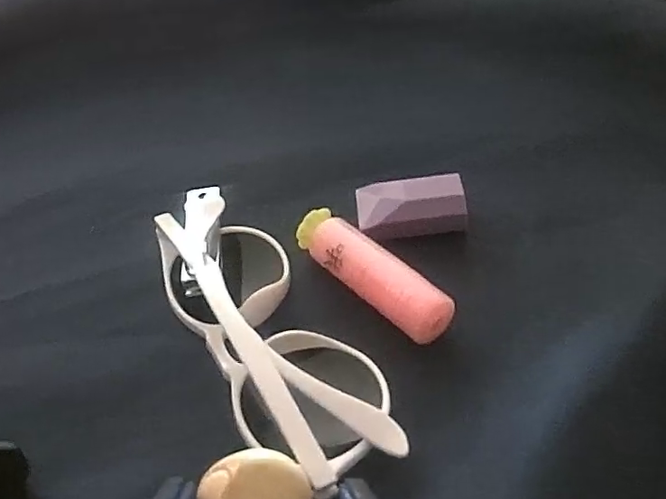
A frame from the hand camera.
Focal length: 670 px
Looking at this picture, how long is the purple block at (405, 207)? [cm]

3.6

